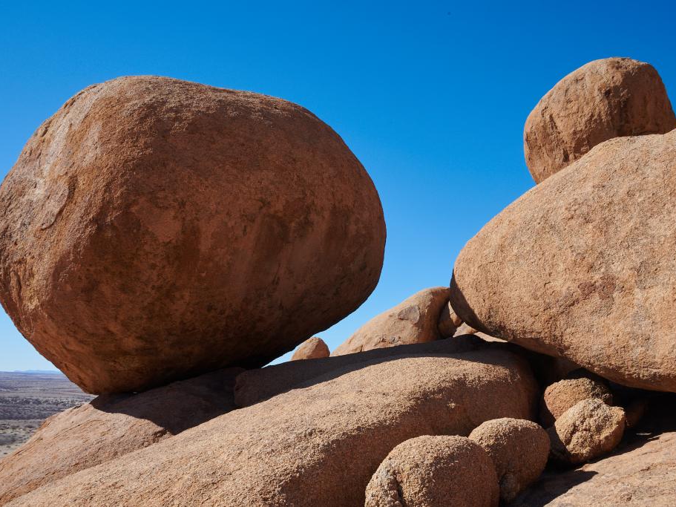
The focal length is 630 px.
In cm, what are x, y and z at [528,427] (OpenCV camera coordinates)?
(106, 97, 347)

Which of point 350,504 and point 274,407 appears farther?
point 274,407

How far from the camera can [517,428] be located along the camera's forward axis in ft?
11.2

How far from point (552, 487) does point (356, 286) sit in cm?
279

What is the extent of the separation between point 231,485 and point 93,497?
663mm

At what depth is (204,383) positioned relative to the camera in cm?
510

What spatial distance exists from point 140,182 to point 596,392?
3439mm

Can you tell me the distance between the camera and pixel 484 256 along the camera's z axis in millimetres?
4832

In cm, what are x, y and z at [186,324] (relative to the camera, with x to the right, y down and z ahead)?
(-115, 54, 481)

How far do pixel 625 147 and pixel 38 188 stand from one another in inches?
171

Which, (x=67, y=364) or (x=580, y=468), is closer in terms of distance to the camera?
(x=580, y=468)

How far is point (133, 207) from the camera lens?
4326mm

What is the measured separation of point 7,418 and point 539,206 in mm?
35822

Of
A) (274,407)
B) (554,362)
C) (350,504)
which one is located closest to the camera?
(350,504)

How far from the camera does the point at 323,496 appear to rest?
9.70 ft

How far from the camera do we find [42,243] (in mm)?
4595

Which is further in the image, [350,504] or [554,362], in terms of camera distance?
[554,362]

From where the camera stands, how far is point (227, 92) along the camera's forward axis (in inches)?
203

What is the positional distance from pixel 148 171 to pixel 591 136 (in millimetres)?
4181

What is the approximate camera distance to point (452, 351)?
202 inches

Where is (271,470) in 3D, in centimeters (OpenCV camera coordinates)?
(-31, 101, 292)

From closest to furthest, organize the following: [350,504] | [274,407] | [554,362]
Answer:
[350,504], [274,407], [554,362]

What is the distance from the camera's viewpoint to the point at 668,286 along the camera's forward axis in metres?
3.66
